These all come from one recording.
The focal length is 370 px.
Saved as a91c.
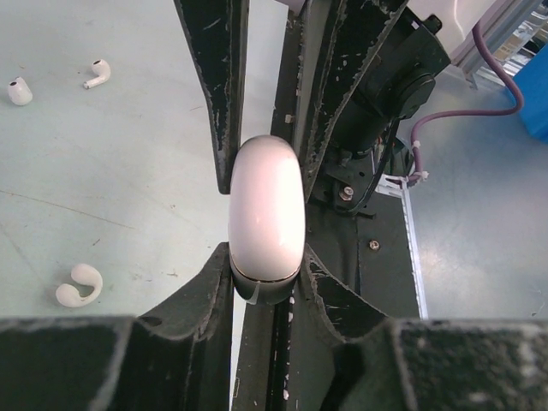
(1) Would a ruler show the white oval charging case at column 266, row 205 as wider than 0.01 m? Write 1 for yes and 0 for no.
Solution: 1
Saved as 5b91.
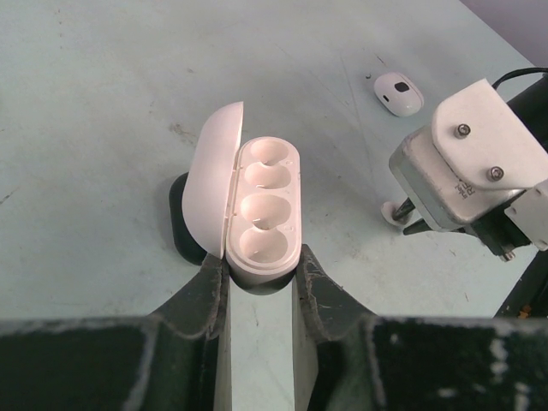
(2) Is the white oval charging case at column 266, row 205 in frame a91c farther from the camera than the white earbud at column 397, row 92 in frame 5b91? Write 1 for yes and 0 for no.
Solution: 0
